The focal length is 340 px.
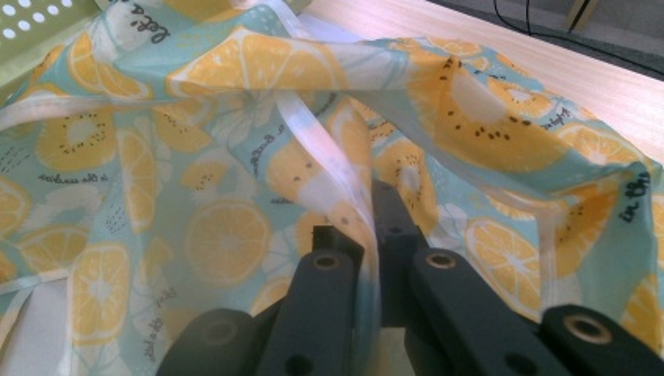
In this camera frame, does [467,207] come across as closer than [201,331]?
No

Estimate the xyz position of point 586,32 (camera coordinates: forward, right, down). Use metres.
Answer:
(1.182, 0.892, -0.544)

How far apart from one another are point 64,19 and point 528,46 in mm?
453

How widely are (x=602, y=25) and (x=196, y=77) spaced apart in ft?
5.135

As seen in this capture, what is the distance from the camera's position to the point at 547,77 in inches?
10.82

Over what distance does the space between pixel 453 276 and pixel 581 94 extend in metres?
0.274

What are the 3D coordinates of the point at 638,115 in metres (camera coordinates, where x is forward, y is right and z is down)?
(0.246, 0.223, -0.053)

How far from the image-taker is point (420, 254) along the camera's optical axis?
0.073 meters

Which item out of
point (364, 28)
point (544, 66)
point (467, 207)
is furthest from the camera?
point (364, 28)

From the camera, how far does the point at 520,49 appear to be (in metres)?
0.294

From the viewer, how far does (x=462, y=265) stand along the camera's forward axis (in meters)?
0.069

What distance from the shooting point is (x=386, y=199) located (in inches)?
3.81

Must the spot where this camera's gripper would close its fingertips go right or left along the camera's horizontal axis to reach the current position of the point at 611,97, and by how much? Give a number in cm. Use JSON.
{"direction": "right", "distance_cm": 20.4}

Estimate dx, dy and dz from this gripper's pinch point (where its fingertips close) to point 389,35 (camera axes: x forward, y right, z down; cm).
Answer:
(21.0, 4.6, -15.1)

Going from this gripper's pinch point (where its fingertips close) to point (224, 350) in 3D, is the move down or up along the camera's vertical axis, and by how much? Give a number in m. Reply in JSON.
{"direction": "down", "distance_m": 0.019}

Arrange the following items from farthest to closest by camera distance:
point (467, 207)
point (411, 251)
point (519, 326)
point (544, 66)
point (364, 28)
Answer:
point (364, 28) → point (544, 66) → point (467, 207) → point (411, 251) → point (519, 326)

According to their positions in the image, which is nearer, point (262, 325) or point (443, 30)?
point (262, 325)

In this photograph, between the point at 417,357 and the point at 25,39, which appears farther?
the point at 25,39

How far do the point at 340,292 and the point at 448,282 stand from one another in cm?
2.0

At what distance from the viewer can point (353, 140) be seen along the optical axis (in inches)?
3.83

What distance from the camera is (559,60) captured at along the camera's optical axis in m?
0.283

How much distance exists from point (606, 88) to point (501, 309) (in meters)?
0.294

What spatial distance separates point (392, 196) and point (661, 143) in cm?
24.9

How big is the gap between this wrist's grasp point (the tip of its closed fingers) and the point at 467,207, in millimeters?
105

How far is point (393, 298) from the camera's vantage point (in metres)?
0.077

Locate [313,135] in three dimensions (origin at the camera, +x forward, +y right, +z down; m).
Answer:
(0.094, -0.005, -0.014)

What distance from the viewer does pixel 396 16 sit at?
0.337 meters
